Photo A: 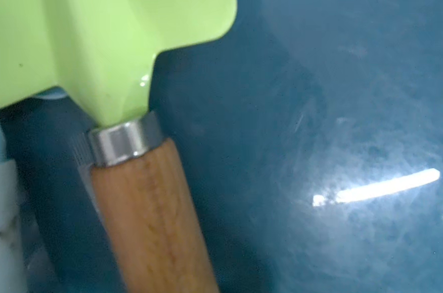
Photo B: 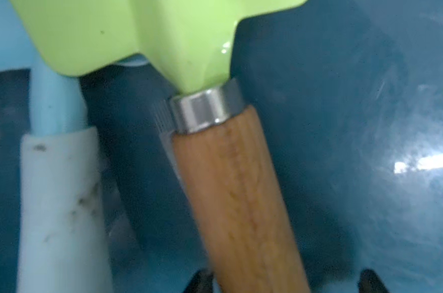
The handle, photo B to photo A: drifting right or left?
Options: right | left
left
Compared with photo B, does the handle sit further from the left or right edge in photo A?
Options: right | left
right
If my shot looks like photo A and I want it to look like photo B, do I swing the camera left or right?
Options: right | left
left
